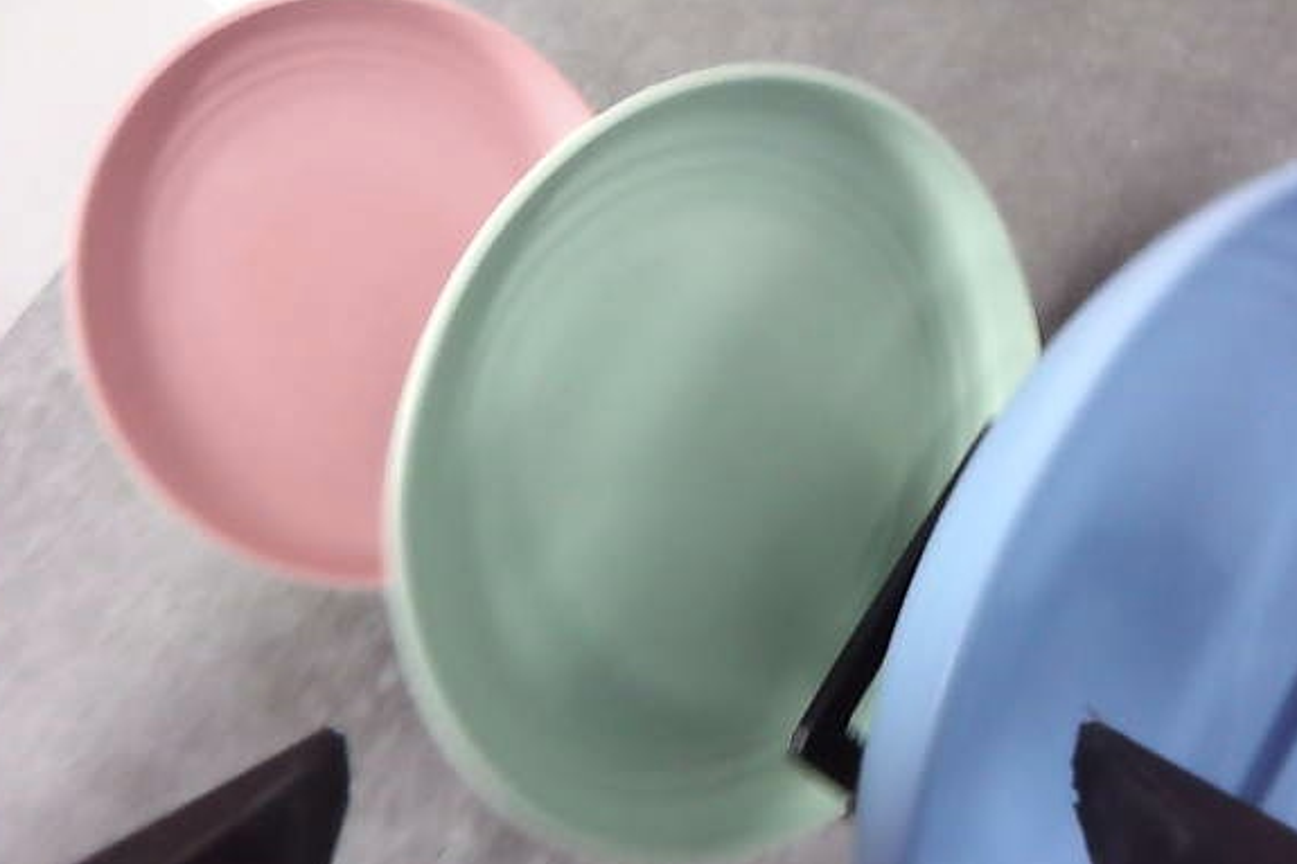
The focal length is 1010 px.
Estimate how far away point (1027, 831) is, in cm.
18.0
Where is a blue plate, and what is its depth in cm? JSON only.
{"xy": [1169, 553], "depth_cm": 19.6}
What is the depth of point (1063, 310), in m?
0.364
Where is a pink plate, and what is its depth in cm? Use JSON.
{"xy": [292, 186], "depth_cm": 34.3}
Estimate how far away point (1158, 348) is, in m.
0.163
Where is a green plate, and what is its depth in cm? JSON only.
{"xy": [713, 359], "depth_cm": 26.4}
